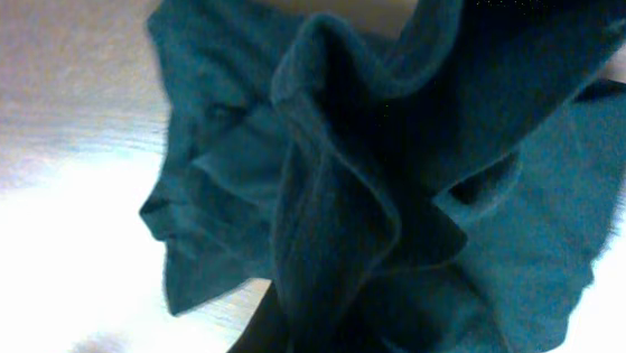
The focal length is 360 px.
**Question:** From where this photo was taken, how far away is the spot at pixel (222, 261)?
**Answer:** 10.9 in

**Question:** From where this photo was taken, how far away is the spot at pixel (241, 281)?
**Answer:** 11.0 in

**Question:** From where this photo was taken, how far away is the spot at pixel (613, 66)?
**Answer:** 7.8 in

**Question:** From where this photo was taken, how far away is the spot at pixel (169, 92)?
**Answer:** 10.3 in

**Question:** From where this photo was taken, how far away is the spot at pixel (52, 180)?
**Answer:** 12.5 in

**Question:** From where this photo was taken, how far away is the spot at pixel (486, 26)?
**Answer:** 6.5 in

